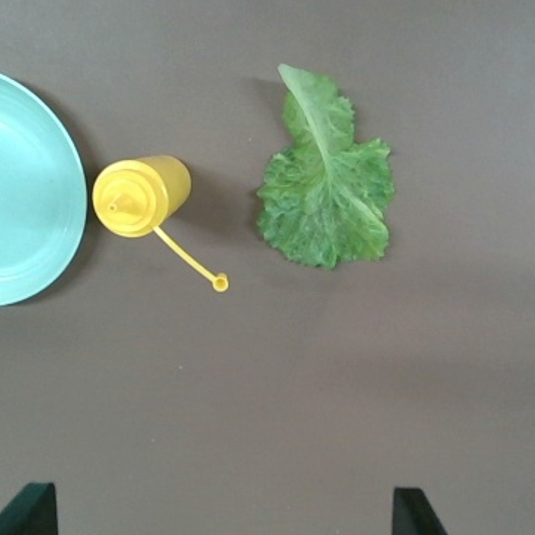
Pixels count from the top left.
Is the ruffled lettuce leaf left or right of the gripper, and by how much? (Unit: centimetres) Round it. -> 6 cm to the right
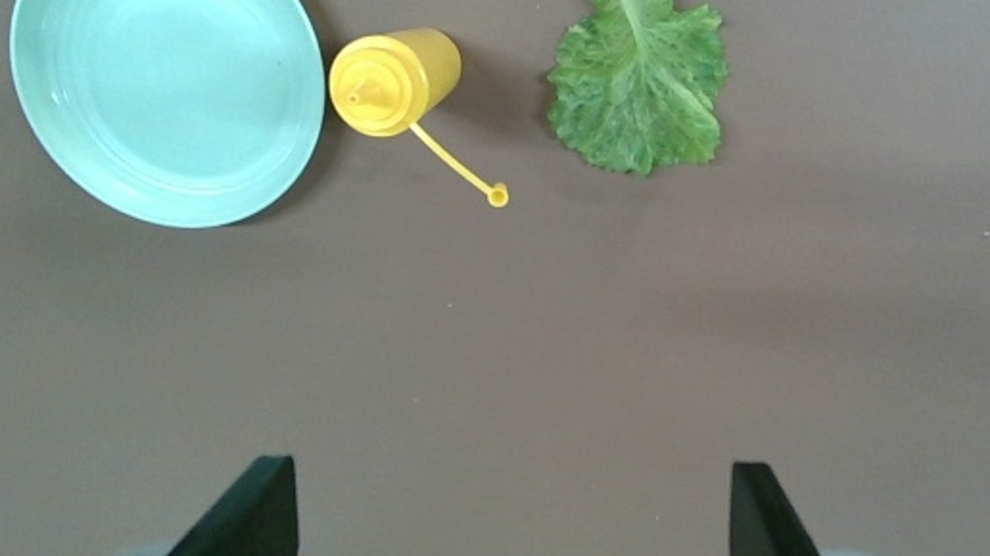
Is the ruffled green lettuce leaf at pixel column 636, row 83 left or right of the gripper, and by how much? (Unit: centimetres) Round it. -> 6 cm to the right
